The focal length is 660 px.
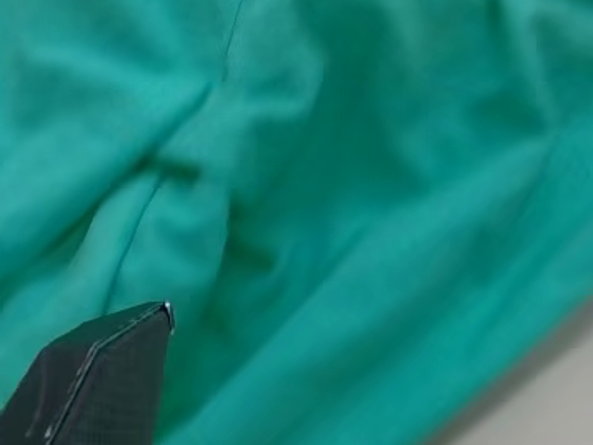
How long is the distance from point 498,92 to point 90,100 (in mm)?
114

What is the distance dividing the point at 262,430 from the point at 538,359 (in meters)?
0.079

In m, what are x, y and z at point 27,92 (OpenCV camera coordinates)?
(-0.075, -0.036, 0.187)

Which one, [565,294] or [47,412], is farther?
[565,294]

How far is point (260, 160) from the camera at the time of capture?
0.167m

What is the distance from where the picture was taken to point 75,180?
16.7cm

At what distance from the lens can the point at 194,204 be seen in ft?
0.523

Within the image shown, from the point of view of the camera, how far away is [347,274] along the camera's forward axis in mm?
160

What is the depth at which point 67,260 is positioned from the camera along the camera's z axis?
164mm

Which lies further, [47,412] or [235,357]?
[235,357]

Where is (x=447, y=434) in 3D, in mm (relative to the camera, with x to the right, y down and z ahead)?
(38, 54, 162)

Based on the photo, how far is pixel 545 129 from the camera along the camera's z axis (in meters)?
0.189

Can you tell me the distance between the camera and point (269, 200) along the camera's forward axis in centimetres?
17.0

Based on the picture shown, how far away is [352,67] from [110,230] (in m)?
0.076

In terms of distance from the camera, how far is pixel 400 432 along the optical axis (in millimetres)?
160

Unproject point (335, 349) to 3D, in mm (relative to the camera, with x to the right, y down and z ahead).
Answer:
(9, 29, 149)

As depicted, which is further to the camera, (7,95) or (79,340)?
(7,95)

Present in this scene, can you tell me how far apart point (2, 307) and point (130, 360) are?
0.097 metres

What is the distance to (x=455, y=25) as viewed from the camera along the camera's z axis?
0.190 metres

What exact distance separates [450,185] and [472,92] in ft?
0.097

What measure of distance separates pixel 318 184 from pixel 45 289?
7.4cm
